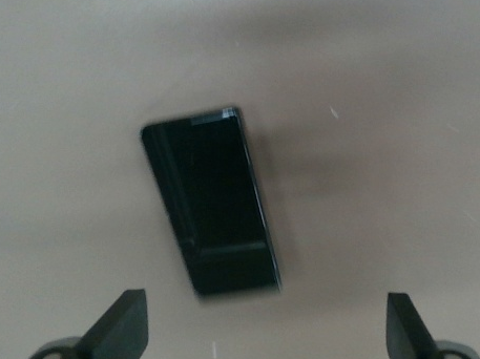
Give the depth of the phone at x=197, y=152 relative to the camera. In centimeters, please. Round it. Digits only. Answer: 30
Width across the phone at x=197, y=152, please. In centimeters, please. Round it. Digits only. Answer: 7
